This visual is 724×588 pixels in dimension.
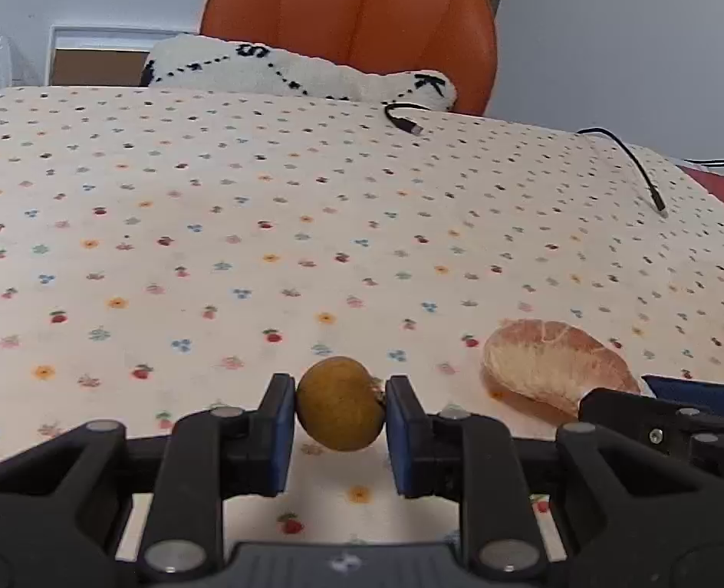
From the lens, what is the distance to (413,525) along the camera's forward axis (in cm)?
17.5

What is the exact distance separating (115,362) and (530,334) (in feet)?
0.529

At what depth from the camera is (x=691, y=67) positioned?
3.408 feet

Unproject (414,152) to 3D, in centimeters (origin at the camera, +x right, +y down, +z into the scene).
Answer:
(4.2, -11.0, 43.9)

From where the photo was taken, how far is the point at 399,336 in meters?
0.252

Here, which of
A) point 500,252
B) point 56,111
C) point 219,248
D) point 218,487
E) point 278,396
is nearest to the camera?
point 218,487

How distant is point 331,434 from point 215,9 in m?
0.847

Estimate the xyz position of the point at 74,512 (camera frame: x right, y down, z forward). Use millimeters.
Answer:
(-38, 30, 66)

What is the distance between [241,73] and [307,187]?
1.663 ft

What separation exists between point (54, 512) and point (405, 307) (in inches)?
8.47

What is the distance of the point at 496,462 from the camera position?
0.286 ft

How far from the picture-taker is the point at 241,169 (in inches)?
13.80

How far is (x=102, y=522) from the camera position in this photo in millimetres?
76

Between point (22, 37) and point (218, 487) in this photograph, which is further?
point (22, 37)

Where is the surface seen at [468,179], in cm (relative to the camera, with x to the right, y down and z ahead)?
(8.1, -8.5, 41.9)

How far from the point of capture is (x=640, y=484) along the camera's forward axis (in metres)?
0.084

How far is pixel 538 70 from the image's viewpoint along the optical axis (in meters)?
1.540

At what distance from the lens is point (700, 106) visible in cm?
103.2

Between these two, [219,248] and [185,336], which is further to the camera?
[219,248]

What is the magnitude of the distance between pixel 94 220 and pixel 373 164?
0.673 feet

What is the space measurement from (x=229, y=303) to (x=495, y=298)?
0.136 m

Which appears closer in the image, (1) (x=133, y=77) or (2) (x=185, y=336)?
(2) (x=185, y=336)

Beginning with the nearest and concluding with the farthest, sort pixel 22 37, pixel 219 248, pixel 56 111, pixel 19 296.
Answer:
pixel 19 296
pixel 219 248
pixel 56 111
pixel 22 37
